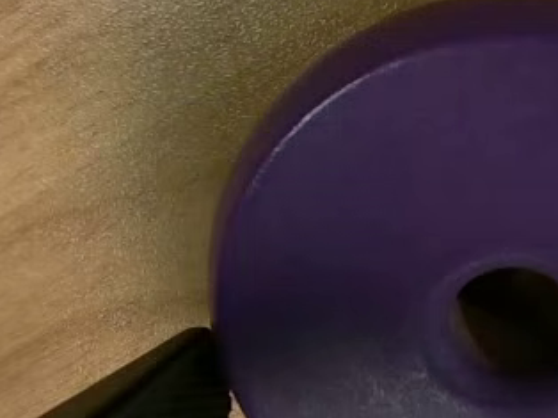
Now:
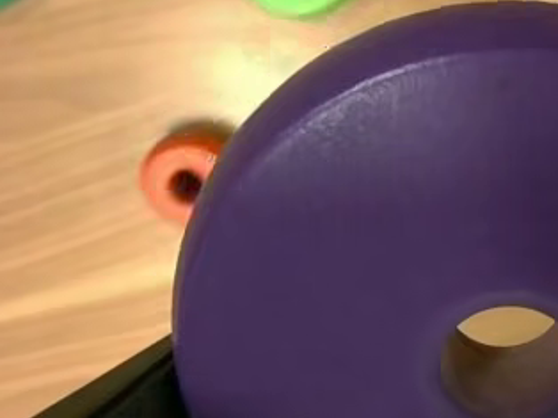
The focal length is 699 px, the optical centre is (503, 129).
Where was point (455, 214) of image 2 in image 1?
moved
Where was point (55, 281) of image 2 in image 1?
out of view
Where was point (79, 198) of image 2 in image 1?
out of view
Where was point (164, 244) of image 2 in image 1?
out of view
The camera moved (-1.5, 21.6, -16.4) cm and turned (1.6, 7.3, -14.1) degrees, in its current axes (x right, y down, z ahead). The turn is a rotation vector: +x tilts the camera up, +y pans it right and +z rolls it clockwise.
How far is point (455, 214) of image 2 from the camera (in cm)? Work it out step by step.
In image 1: it moved, so can't triangulate
Depth ~ 7.0 cm
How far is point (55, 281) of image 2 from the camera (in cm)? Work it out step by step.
In image 1: out of view, so can't triangulate
Depth ~ 32.6 cm
